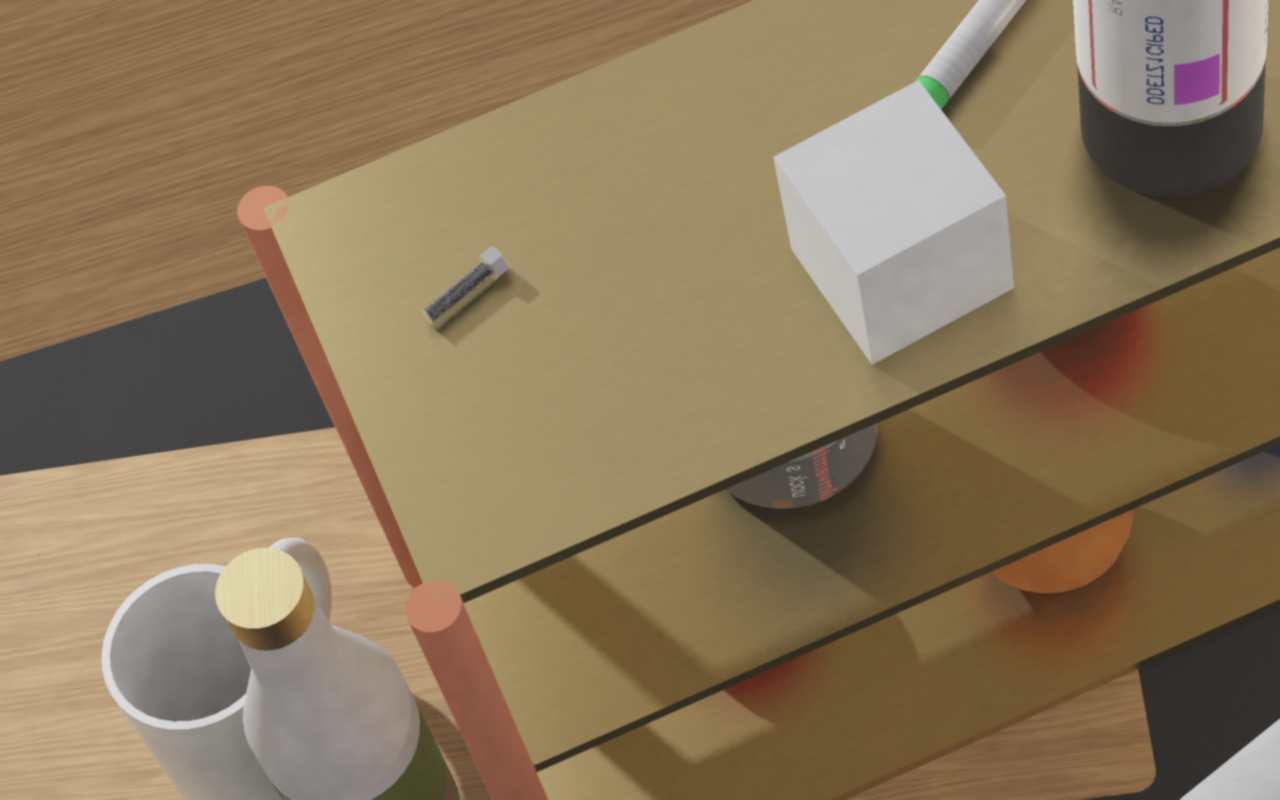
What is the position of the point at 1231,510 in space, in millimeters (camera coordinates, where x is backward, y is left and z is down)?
(-1261, -237, 44)

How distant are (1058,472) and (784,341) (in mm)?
157

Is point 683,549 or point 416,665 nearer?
point 683,549

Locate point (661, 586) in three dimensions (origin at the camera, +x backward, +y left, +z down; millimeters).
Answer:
(-1132, -8, 67)

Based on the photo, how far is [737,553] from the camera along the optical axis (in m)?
1.14

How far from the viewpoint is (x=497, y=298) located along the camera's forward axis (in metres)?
1.05

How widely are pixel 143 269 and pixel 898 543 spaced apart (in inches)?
58.58

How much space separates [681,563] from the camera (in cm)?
113.6

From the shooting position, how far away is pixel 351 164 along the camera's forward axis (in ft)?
8.35

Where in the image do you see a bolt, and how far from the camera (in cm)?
[467,283], 104.4 cm

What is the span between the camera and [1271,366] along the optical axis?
3.743ft

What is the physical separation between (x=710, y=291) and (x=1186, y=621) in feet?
1.00

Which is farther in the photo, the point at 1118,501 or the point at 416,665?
the point at 416,665

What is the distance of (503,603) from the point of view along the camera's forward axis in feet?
3.73

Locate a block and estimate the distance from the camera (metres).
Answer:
(896,221), 0.975 metres

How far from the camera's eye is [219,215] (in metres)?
2.54

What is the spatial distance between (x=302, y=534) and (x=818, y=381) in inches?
14.88

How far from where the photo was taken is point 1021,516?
1.12 m
